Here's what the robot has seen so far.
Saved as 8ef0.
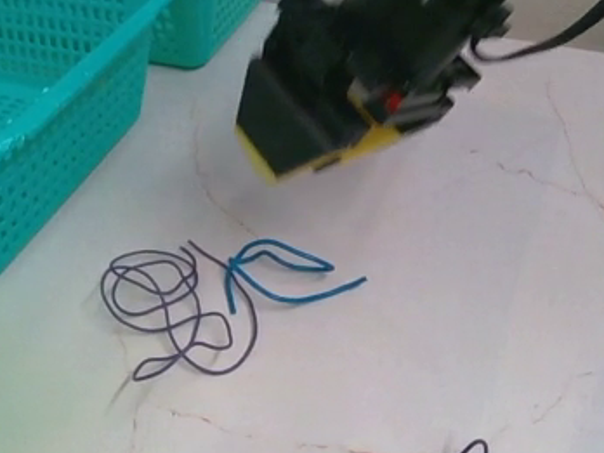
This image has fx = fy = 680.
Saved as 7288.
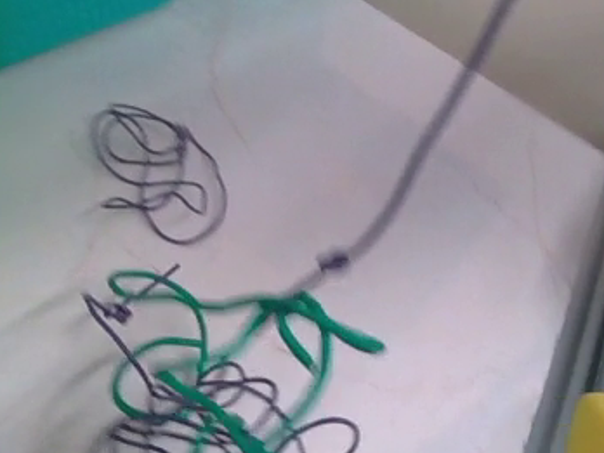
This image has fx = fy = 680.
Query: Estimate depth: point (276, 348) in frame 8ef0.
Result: About 365mm
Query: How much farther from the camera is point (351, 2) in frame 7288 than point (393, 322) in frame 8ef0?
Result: 283mm
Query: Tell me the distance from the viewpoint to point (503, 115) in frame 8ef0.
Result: About 523mm
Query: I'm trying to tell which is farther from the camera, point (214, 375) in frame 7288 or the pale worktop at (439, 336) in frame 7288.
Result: The pale worktop at (439, 336) in frame 7288
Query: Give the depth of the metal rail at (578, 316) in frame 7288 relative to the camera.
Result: About 448mm
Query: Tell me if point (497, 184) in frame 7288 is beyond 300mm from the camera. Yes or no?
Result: Yes
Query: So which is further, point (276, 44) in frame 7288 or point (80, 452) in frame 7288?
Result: Point (276, 44) in frame 7288
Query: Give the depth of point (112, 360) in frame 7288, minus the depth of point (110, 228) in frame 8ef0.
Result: -142mm
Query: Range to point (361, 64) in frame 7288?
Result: About 575mm
